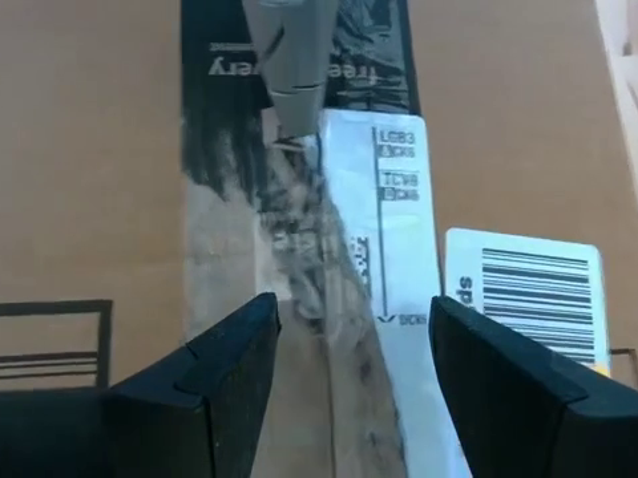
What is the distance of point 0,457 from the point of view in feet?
0.12

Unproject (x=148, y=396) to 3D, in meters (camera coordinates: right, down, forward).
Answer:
(-0.023, 0.021, 0.057)

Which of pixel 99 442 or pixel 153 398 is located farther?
pixel 153 398

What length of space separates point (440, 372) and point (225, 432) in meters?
0.05

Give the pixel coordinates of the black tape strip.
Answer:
(282, 227)

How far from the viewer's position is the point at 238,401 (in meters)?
0.07

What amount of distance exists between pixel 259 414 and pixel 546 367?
51 mm

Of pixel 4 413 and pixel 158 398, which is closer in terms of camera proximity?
pixel 4 413

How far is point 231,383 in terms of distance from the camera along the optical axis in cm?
6.6

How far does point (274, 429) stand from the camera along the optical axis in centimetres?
11.0

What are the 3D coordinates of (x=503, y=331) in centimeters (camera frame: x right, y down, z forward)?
(3.5, 1.8, 8.2)

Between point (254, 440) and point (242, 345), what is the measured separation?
0.02 metres

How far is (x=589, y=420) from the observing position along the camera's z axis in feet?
0.17

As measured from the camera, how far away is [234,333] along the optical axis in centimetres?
8.0

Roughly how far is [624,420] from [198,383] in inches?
2.09

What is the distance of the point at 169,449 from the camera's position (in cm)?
4.3

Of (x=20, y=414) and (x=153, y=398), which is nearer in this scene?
(x=20, y=414)

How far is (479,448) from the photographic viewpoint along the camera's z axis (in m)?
0.08
